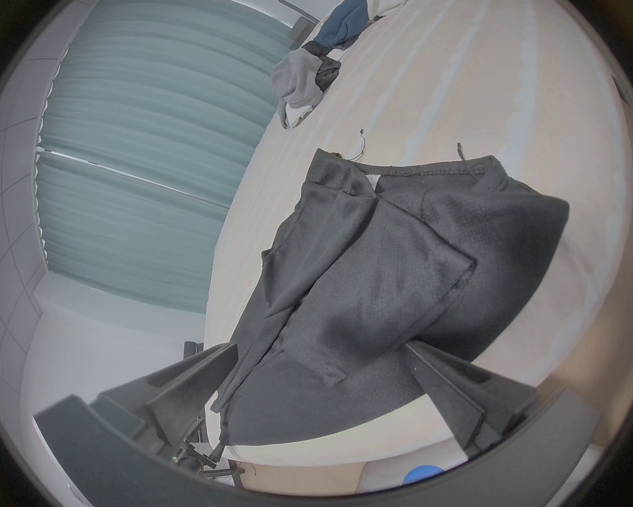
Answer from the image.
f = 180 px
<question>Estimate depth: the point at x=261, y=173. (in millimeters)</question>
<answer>Approx. 565 millimeters.</answer>
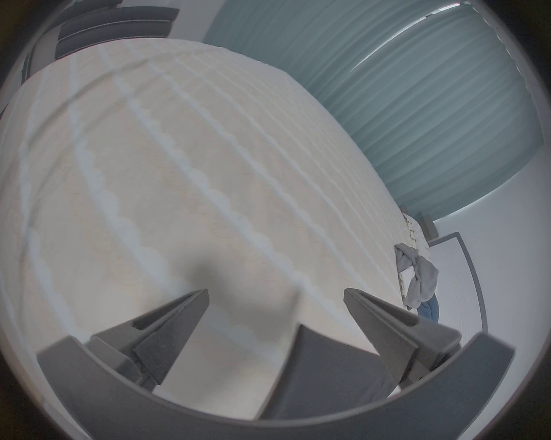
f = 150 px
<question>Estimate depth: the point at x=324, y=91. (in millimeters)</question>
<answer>Approx. 982 millimeters.</answer>
